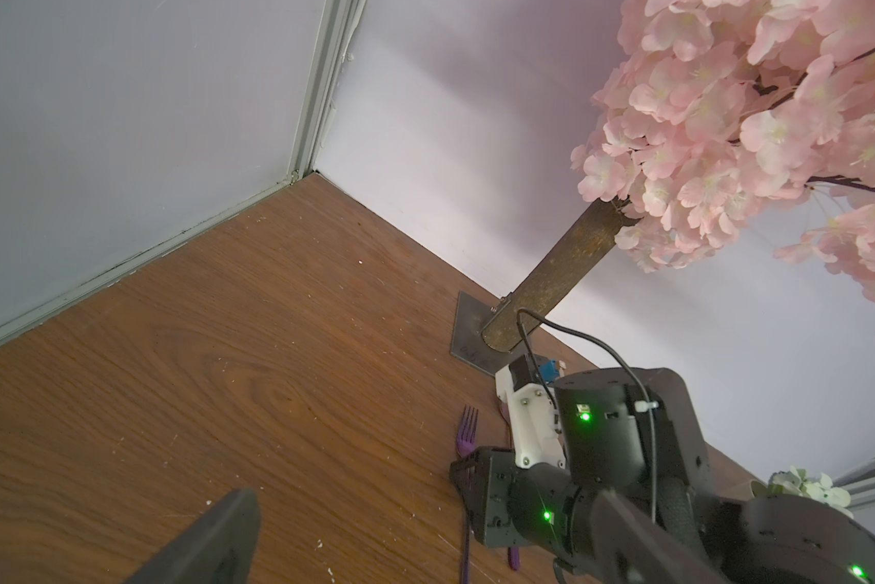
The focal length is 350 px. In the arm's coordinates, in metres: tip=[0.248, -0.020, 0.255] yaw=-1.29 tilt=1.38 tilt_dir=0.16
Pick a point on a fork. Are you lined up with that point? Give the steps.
Fork: pixel (470, 415)
Where the gripper would land if lowered straight down: below the image
Gap right in the image ≈ 0.204 m
Gap up in the image ≈ 0.217 m
Image right, in the arm's axes = (cos(yaw), sin(yaw)) = (cos(-1.29), sin(-1.29)) = (0.277, -0.961)
Image up, in the arm's axes = (-sin(yaw), cos(yaw)) = (0.961, 0.277)
Move = gap right × image right + gap up × image up = 0.204 × (0.277, -0.961) + 0.217 × (0.961, 0.277) = (0.265, -0.136) m
New position = tip + move = (0.248, -0.020) + (0.265, -0.136) = (0.513, -0.156) m
Distance to move = √(0.265² + (-0.136)²) = 0.298 m
Lined up (within 0.02 m)? 0.298 ≥ 0.02, so no
